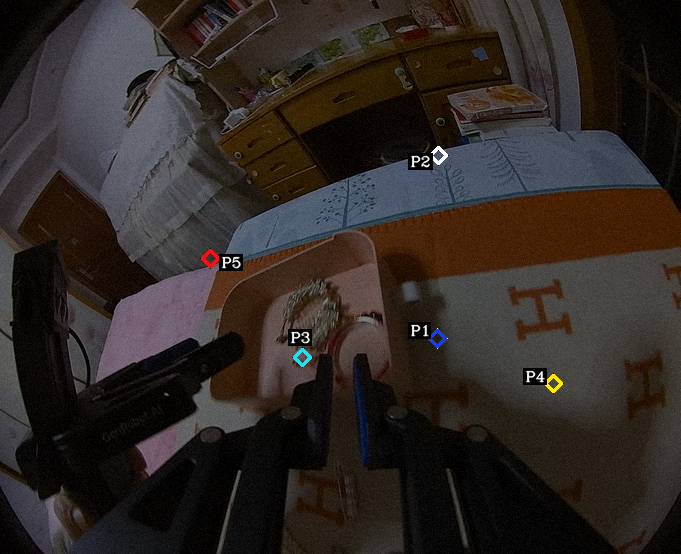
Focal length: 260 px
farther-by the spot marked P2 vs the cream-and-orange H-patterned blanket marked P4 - 0.160 m
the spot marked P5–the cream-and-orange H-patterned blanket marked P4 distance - 1.733 m
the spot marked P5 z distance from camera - 1.521 m
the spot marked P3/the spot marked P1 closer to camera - The spot marked P1
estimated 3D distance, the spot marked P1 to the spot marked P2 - 0.238 m
